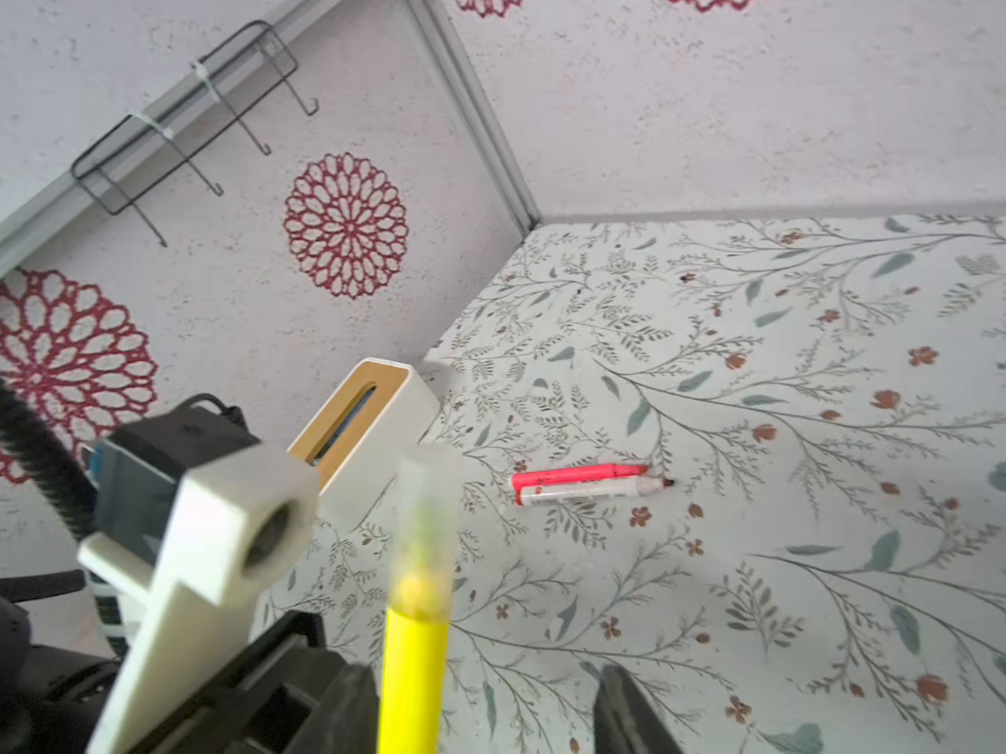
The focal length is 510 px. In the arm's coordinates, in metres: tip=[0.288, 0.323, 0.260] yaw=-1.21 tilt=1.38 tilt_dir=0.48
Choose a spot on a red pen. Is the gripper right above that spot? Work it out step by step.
Red pen: pixel (591, 472)
Where the gripper would land: below the image
Gap right in the image ≈ -0.026 m
Gap up in the image ≈ 0.241 m
Image right, in the arm's axes = (cos(yaw), sin(yaw)) = (cos(-1.21), sin(-1.21)) = (0.353, -0.936)
Image up, in the arm's axes = (-sin(yaw), cos(yaw)) = (0.936, 0.353)
Move = gap right · image right + gap up · image up = -0.026 · (0.353, -0.936) + 0.241 · (0.936, 0.353) = (0.216, 0.109) m
Goal = tip + move = (0.288, 0.323) + (0.216, 0.109) = (0.504, 0.432) m
Length of the move = √(0.216² + 0.109²) = 0.242 m
Lined up (within 0.02 m)? 0.242 ≥ 0.02, so no
